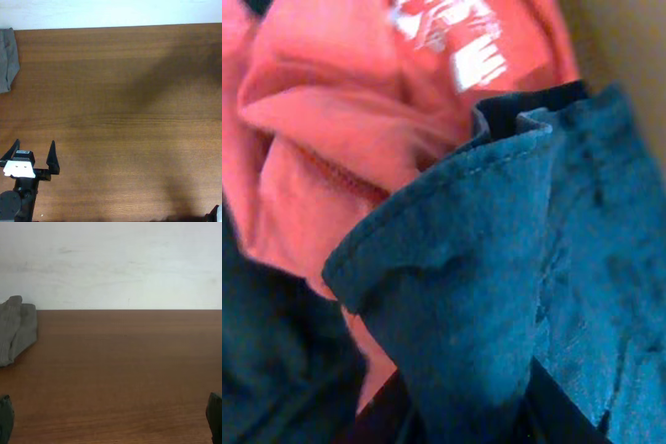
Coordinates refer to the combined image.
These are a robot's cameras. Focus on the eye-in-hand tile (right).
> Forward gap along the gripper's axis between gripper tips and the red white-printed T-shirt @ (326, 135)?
47 millimeters
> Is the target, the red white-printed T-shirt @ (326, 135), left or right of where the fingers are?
Left
